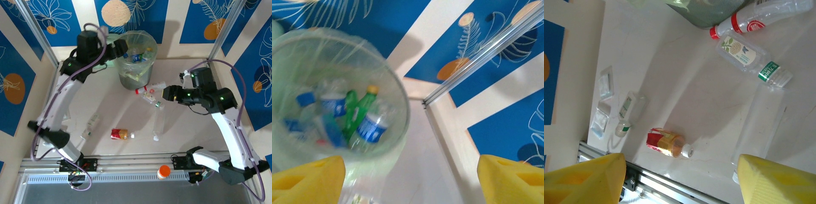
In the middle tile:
If I wanted my jaws lined up with the blue-labelled bottle at pixel (x=370, y=129), how far would I slide sideways? Reply in plain English.
7.9 cm to the left.
If I wanted my jaws lined up with the green bottle at pixel (x=363, y=106), how far would I slide sideways? Reply in plain English.
11.0 cm to the left.
If I wanted my jaws lined up with the bin at pixel (x=399, y=102), how far would I slide sideways? Reply in plain English.
2.3 cm to the left.
In the approach direction, what's the distance between the fingertips and the green bottle at pixel (x=363, y=106)? Reply in plain English.
The green bottle at pixel (x=363, y=106): 28.5 cm.
Compute the distance along the gripper's forward axis from the finger tips to the blue-labelled bottle at pixel (x=370, y=129). Reply in plain English.
21.3 cm forward.
What is the depth gap between the gripper fingertips and the bin at pixel (x=399, y=102), along the approach direction only? Reply in plain English.
Roughly 27.7 cm ahead of the tips.
